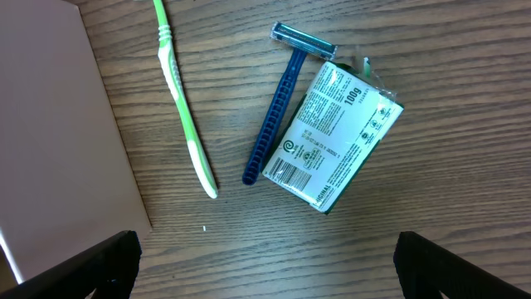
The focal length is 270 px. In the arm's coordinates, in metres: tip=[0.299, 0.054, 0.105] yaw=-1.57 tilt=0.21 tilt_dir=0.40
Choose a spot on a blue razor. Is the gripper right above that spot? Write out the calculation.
Blue razor: pixel (307, 44)
Going straight down, the gripper lands at: (274, 169)
Gap right in the picture ≈ 0.019 m
Gap up in the picture ≈ 0.081 m
Picture right, in the arm's axes = (cos(yaw), sin(yaw)) = (cos(-1.57), sin(-1.57)) = (0.001, -1.000)
Picture up, in the arm's axes = (-sin(yaw), cos(yaw)) = (1.000, 0.001)
Move = gap right * picture right + gap up * picture up = 0.019 * (0.001, -1.000) + 0.081 * (1.000, 0.001) = (0.081, -0.019) m
Goal = tip + move = (0.299, 0.054) + (0.081, -0.019) = (0.380, 0.035) m
Length of the move = sqrt(0.081^2 + (-0.019)^2) = 0.083 m
Lined up (within 0.02 m)? 0.083 >= 0.02, so no
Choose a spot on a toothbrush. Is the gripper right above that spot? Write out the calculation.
Toothbrush: pixel (167, 54)
Going straight down, the gripper lands at: (274, 169)
Gap right in the picture ≈ -0.078 m
Gap up in the picture ≈ 0.077 m
Picture right, in the arm's axes = (cos(yaw), sin(yaw)) = (cos(-1.57), sin(-1.57)) = (0.001, -1.000)
Picture up, in the arm's axes = (-sin(yaw), cos(yaw)) = (1.000, 0.001)
Move = gap right * picture right + gap up * picture up = -0.078 * (0.001, -1.000) + 0.077 * (1.000, 0.001) = (0.077, 0.078) m
Goal = tip + move = (0.299, 0.054) + (0.077, 0.078) = (0.376, 0.132) m
Length of the move = sqrt(0.077^2 + 0.078^2) = 0.110 m
Lined up (within 0.02 m)? 0.110 >= 0.02, so no
